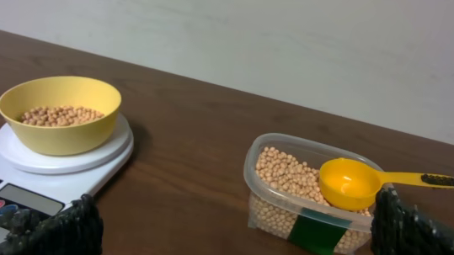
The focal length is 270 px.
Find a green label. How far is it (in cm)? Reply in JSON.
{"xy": [315, 234], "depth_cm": 26.9}
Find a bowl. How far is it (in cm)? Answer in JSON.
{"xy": [53, 91], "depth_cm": 33.6}
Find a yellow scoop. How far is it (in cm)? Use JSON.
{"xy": [353, 182], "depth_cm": 31.2}
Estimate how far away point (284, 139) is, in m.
0.340
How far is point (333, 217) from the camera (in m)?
0.249
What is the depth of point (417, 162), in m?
0.470
